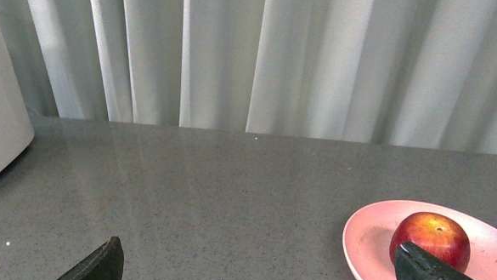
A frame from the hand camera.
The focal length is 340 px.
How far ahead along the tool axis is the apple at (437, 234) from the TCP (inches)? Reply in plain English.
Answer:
Along the tool axis, the apple at (437, 234) sits beyond the tool tip by 8.2 inches.
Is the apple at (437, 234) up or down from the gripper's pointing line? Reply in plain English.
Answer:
In the end effector's frame, pointing straight at the apple at (437, 234) requires the gripper to move down.
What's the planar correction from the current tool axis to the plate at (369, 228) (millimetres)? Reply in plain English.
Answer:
The in-plane displacement from the gripper axis to the plate at (369, 228) amounts to 194 millimetres to the right and 223 millimetres down.
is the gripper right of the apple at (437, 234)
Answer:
nope
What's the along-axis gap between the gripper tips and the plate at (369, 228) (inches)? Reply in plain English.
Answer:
Ignoring sideways offset, the plate at (369, 228) is ahead of the fingertips along the approach axis by 11.6 inches.
